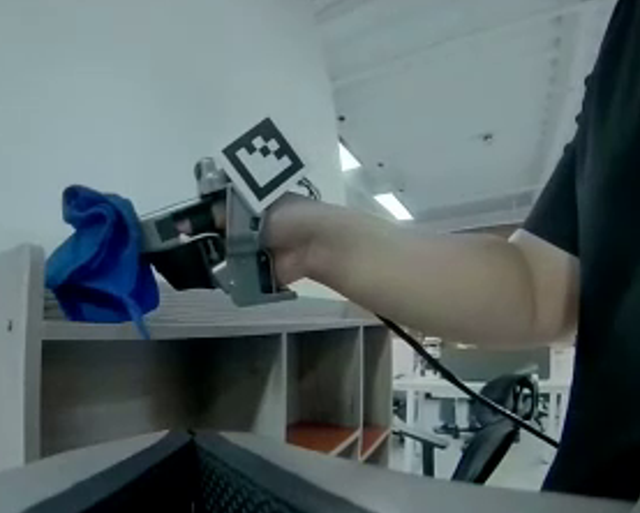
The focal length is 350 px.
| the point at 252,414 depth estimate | 0.43m |
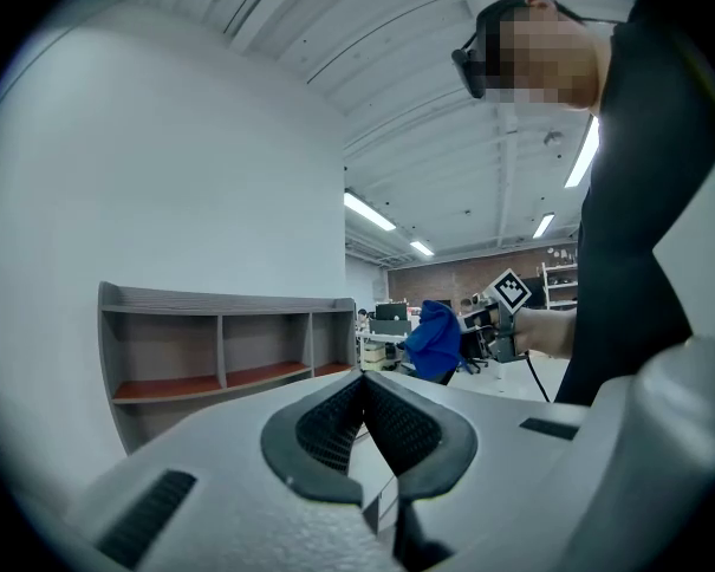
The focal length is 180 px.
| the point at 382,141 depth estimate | 1.50m |
